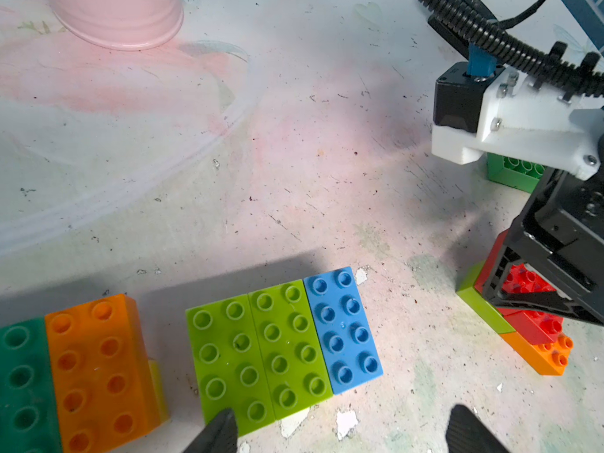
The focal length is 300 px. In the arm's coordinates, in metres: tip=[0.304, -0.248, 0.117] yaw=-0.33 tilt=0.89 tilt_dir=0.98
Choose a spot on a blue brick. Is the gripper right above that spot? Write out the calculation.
Blue brick: at (354, 365)
Spot straight below the gripper: (302, 394)
Error right in the image ≈ 0.029 m
Error up in the image ≈ 0.013 m
Image right, in the arm's axes = (cos(yaw), sin(yaw)) = (cos(-0.33), sin(-0.33)) = (0.946, -0.324)
Image up, in the arm's axes = (-sin(yaw), cos(yaw)) = (0.324, 0.946)
Move = error right × image right + error up × image up = 0.029 × (0.946, -0.324) + 0.013 × (0.324, 0.946) = (0.032, 0.003) m
Goal = tip + move = (0.304, -0.248) + (0.032, 0.003) = (0.336, -0.245) m
Distance to move = √(0.032² + 0.003²) = 0.032 m
Lined up (within 0.02 m)? 0.032 ≥ 0.02, so no
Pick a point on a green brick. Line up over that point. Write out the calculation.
Green brick: at (292, 354)
Spot straight below the gripper: (302, 394)
Error right in the image ≈ -0.006 m
Error up in the image ≈ 0.019 m
Image right, in the arm's axes = (cos(yaw), sin(yaw)) = (cos(-0.33), sin(-0.33)) = (0.946, -0.324)
Image up, in the arm's axes = (-sin(yaw), cos(yaw)) = (0.324, 0.946)
Move = error right × image right + error up × image up = -0.006 × (0.946, -0.324) + 0.019 × (0.324, 0.946) = (0.000, 0.020) m
Goal = tip + move = (0.304, -0.248) + (0.000, 0.020) = (0.304, -0.228) m
Distance to move = √(0.000² + 0.020²) = 0.02000 m
Lined up before the move (within 0.02 m)? 0.02000 ≥ 0.02, so no
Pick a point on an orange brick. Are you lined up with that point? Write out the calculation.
Orange brick: at (106, 401)
Spot straight below the gripper: (302, 394)
Error right in the image ≈ -0.089 m
Error up in the image ≈ -0.001 m
Image right, in the arm's axes = (cos(yaw), sin(yaw)) = (cos(-0.33), sin(-0.33)) = (0.946, -0.324)
Image up, in the arm's axes = (-sin(yaw), cos(yaw)) = (0.324, 0.946)
Move = error right × image right + error up × image up = -0.089 × (0.946, -0.324) + (-0.001) × (0.324, 0.946) = (-0.085, 0.028) m
Goal = tip + move = (0.304, -0.248) + (-0.085, 0.028) = (0.219, -0.220) m
Distance to move = √((-0.085)² + 0.028²) = 0.089 m
Lined up (within 0.02 m)? 0.089 ≥ 0.02, so no
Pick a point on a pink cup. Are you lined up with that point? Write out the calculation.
Pink cup: at (115, 3)
Spot straight below the gripper: (302, 394)
Error right in the image ≈ -0.142 m
Error up in the image ≈ 0.233 m
Image right, in the arm's axes = (cos(yaw), sin(yaw)) = (cos(-0.33), sin(-0.33)) = (0.946, -0.324)
Image up, in the arm's axes = (-sin(yaw), cos(yaw)) = (0.324, 0.946)
Move = error right × image right + error up × image up = -0.142 × (0.946, -0.324) + 0.233 × (0.324, 0.946) = (-0.059, 0.266) m
Goal = tip + move = (0.304, -0.248) + (-0.059, 0.266) = (0.245, 0.018) m
Distance to move = √((-0.059)² + 0.266²) = 0.272 m
Lined up (within 0.02 m)? 0.272 ≥ 0.02, so no
